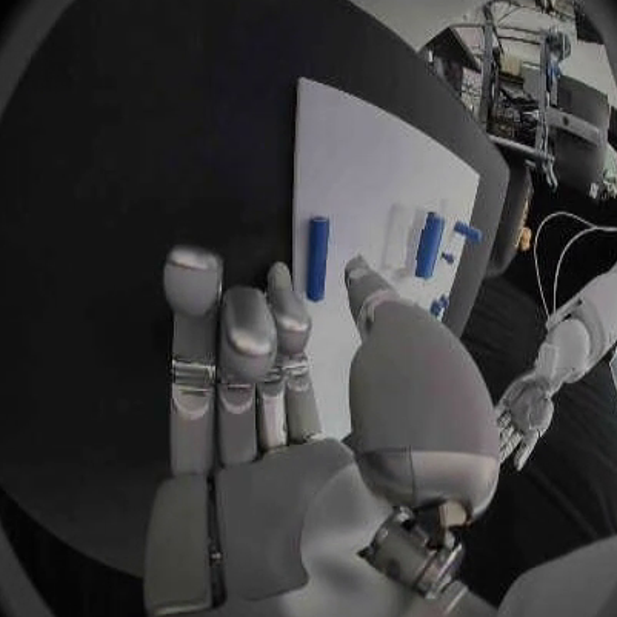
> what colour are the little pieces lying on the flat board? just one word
blue
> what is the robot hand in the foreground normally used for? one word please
grasping
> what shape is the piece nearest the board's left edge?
it's a long, thin, straight bar.
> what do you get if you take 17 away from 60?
taking 17 away from 60 leaves 43.
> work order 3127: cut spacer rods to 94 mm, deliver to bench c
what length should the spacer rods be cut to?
94 mm
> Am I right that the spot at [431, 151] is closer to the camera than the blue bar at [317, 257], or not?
no
